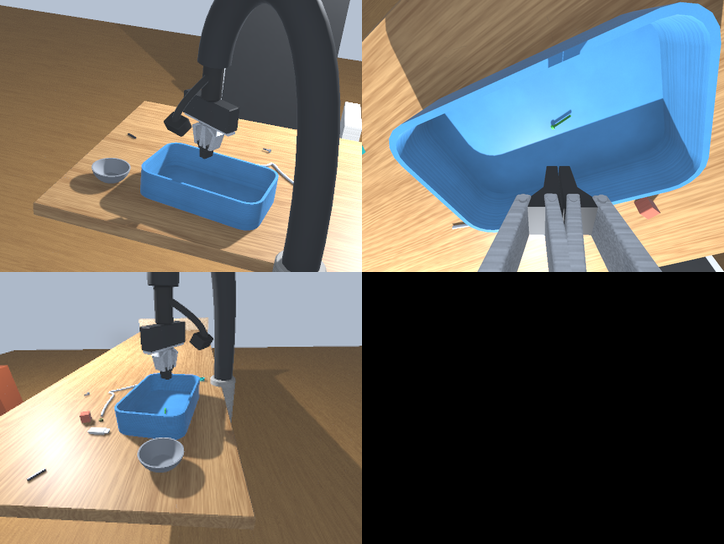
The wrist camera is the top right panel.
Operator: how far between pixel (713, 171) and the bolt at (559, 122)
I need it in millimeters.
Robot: 242 millimeters
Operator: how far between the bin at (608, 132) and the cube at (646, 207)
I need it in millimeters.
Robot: 149 millimeters
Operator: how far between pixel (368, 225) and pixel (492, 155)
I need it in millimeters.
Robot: 312 millimeters
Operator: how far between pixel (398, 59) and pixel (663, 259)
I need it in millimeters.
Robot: 592 millimeters
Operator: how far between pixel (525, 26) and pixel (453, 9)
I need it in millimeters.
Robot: 64 millimeters
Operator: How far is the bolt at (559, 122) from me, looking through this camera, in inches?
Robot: 8.0 inches
